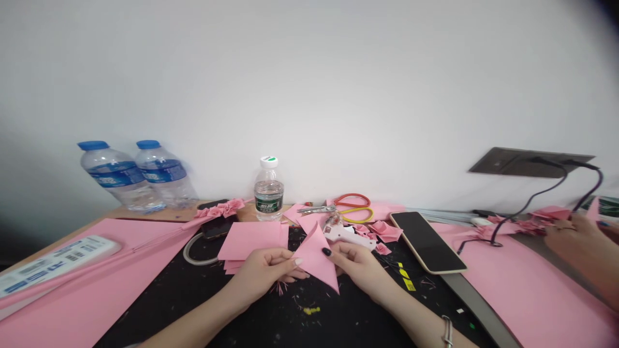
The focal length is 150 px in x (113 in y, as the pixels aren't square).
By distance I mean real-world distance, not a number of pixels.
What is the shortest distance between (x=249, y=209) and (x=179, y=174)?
200 millimetres

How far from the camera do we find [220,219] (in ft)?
1.208

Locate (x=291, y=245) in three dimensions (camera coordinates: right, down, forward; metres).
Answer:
(-0.039, 0.204, 0.331)

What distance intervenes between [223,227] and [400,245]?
427mm

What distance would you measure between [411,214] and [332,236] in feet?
0.764

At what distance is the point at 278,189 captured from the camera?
0.324 metres

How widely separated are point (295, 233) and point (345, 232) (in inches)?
4.60

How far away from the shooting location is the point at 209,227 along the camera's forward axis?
36.2cm

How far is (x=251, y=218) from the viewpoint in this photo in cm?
40.1

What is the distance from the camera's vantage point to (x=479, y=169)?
14.83 inches

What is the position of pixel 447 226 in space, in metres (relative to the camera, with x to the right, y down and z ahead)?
(0.374, 0.187, 0.415)

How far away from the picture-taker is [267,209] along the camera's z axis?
0.337 m

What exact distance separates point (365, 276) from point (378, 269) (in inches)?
0.98

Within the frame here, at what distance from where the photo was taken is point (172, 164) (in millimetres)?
329

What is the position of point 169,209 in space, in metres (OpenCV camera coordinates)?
(-0.357, 0.120, 0.390)

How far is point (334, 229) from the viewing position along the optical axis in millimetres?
347

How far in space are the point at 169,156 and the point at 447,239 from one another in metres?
0.701

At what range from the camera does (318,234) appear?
26.5 cm
